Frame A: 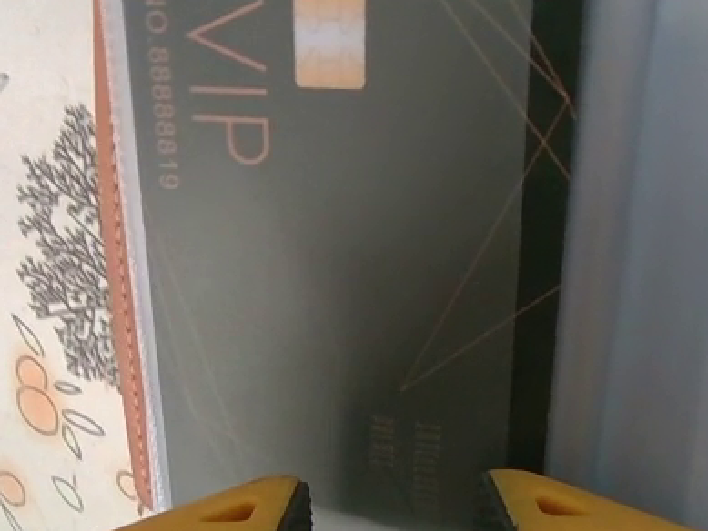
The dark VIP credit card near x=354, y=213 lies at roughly 88 mm from the camera.
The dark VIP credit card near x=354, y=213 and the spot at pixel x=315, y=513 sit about 48 mm from each other.
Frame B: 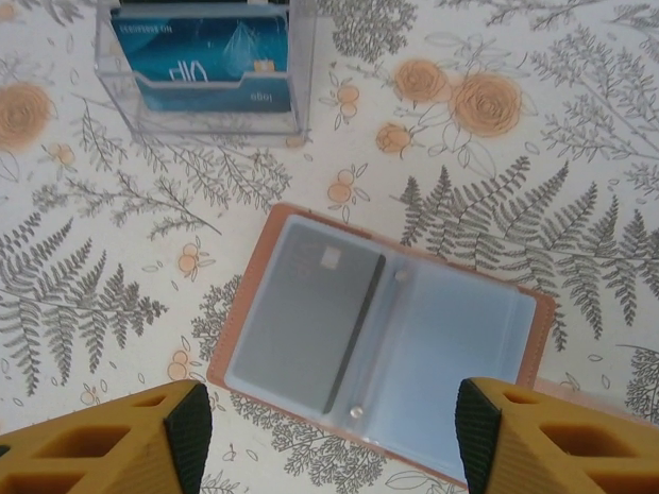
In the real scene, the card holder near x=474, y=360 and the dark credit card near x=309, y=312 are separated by 86 mm, point to point.
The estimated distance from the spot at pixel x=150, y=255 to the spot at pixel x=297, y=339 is 100 mm.
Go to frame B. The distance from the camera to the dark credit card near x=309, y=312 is 218 mm.
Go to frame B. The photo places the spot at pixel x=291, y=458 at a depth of 215 mm.
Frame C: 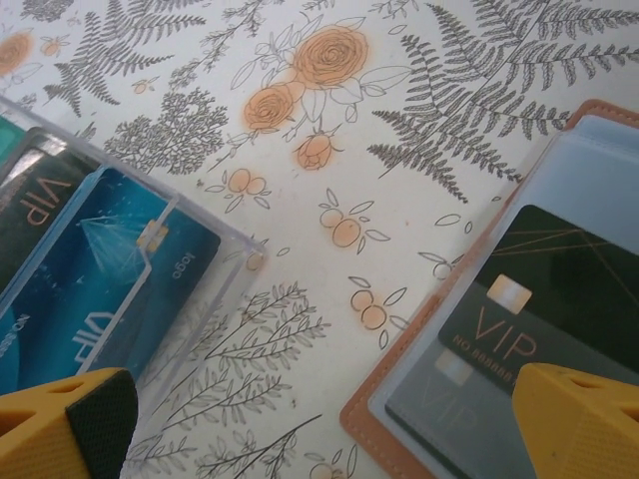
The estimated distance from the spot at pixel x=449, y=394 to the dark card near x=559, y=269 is 55 mm.
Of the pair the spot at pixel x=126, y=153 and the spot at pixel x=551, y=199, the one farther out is the spot at pixel x=126, y=153.
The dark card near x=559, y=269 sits 129 mm from the camera.
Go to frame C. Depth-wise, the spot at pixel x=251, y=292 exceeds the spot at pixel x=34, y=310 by 34 mm.
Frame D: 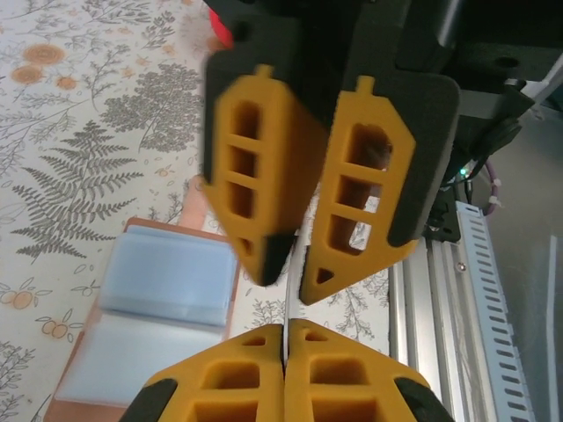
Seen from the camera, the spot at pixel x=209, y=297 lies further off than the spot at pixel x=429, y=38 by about 205 mm.
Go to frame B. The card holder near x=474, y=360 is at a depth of 208 mm.
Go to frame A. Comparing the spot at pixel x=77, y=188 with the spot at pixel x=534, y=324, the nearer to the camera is the spot at pixel x=534, y=324.
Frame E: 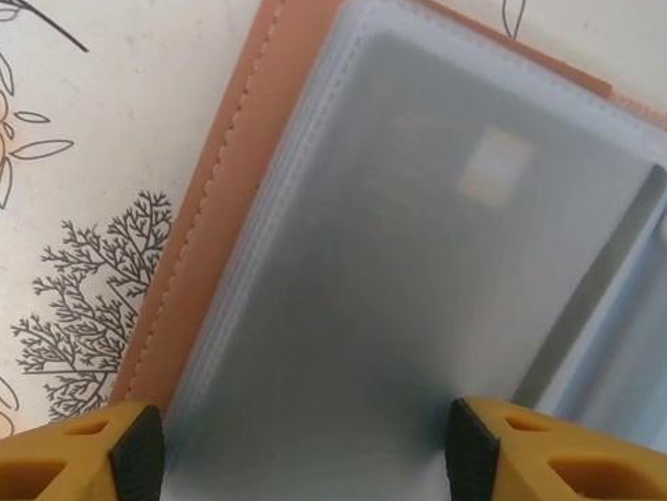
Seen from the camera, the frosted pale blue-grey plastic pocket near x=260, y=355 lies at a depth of 91 mm.
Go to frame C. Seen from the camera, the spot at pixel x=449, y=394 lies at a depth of 128 mm.
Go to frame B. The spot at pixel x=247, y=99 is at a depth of 237 mm.
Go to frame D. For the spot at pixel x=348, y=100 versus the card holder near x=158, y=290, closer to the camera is the spot at pixel x=348, y=100.
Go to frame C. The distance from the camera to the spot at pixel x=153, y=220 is 152 mm.
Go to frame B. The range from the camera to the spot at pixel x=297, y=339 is 216 mm.
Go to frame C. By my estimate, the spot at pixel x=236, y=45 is 224 mm from the camera.
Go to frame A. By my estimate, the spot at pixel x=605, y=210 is 79 mm from the camera.
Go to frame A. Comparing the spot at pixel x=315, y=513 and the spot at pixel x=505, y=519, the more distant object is the spot at pixel x=315, y=513.
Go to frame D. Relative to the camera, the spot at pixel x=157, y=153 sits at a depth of 356 mm.
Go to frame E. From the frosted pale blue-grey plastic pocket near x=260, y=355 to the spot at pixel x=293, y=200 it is 27 mm.
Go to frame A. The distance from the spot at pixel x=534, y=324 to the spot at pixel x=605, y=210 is 16 mm.
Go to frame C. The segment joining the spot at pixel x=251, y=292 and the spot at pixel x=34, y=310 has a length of 78 mm.
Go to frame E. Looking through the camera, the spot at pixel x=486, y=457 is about 79 mm away.
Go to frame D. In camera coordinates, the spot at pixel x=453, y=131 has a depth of 75 mm.
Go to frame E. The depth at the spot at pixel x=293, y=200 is 86 mm.
